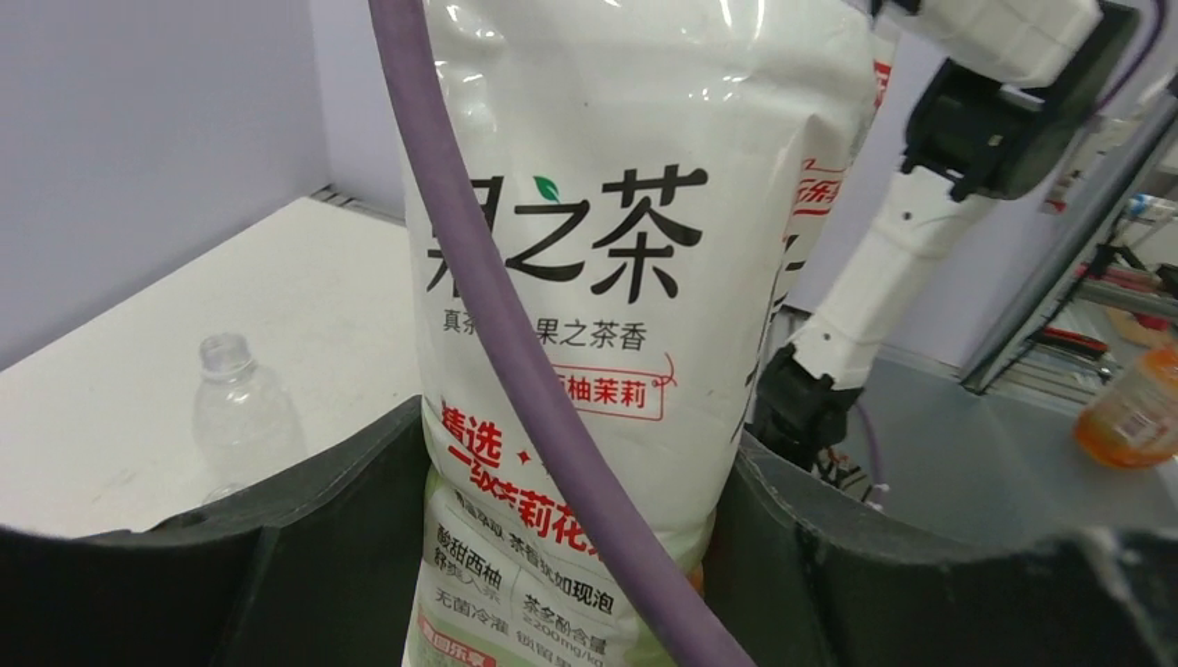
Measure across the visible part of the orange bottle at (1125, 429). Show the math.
Actual size ≈ 11.9 cm
Edge pixels: (1125, 370), (1125, 467)
Size in pixels = 467 - 370 = 97 px
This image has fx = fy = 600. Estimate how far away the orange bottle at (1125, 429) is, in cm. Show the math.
Depth = focal length * actual size / size in pixels = 600 * 11.9 / 97 = 73.6 cm
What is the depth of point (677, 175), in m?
0.081
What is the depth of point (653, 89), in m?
0.079
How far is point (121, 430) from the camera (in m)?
0.567
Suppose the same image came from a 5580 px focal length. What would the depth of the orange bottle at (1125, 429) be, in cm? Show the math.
Depth = focal length * actual size / size in pixels = 5580 * 11.9 / 97 = 684.6 cm
